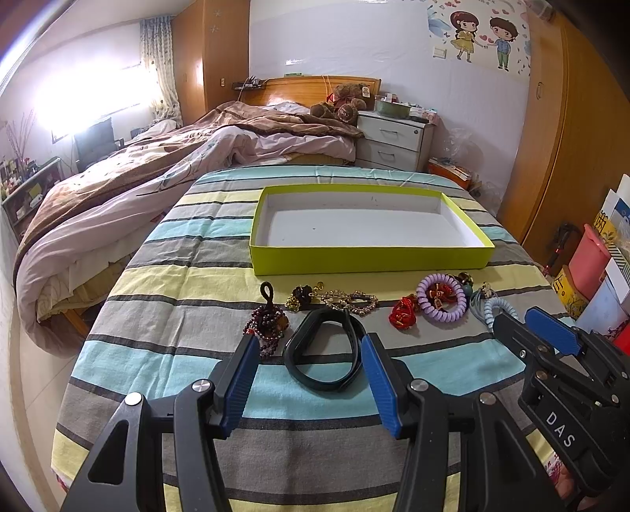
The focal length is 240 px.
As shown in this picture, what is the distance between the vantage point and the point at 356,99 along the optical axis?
46.03 inches

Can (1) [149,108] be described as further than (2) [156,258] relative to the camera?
Yes

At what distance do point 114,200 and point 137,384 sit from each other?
605 mm

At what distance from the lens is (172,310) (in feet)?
0.632

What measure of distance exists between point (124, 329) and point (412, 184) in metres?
0.514

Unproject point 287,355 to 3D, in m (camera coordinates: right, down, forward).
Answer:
(-0.017, 0.053, 0.155)

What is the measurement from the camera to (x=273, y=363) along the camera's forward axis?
0.165m

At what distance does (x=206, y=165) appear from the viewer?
0.649 metres

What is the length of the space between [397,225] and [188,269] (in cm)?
26.3

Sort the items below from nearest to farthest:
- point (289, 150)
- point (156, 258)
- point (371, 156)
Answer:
point (156, 258), point (289, 150), point (371, 156)

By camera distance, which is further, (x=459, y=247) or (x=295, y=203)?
(x=295, y=203)

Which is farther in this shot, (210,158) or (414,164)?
(414,164)

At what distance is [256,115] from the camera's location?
1.513 meters

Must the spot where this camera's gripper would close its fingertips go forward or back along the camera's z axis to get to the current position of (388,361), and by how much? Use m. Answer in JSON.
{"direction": "back", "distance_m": 0.038}

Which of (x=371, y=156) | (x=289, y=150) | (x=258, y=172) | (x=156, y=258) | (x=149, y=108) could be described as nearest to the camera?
(x=156, y=258)

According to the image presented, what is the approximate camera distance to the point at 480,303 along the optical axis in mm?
208

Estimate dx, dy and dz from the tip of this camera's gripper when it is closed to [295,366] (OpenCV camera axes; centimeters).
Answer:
(-1.1, 2.5, 2.2)

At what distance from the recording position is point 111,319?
0.567 ft

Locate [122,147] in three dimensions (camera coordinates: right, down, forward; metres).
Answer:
(-1.827, -1.231, 1.539)

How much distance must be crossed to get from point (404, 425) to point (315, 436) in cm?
8.6

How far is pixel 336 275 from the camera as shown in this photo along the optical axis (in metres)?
0.234

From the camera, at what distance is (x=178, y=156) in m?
0.785

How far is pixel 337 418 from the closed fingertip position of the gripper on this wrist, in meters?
0.059

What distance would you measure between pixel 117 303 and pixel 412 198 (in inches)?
16.24

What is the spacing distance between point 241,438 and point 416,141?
138.5cm

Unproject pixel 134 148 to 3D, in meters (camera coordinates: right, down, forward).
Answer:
(-1.283, -0.916, 1.209)

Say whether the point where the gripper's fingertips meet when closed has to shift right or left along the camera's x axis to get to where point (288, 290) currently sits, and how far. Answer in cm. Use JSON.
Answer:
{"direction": "left", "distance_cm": 2.2}
